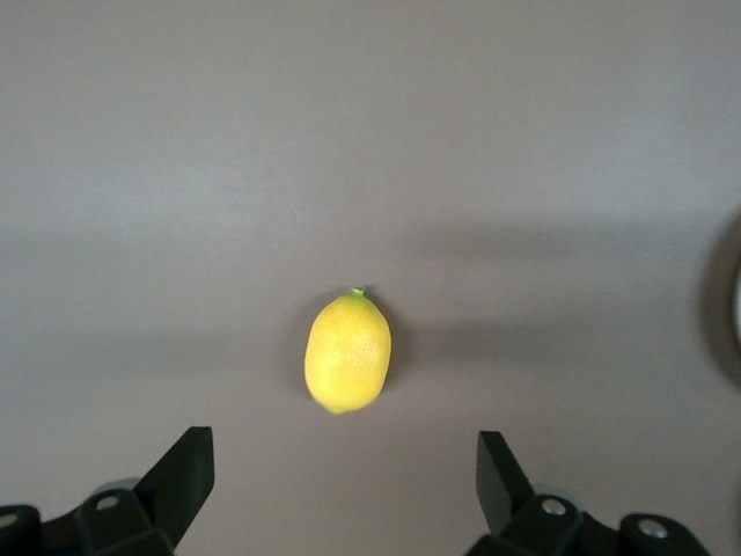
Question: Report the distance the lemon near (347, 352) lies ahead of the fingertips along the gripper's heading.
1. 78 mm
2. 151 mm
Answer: 2

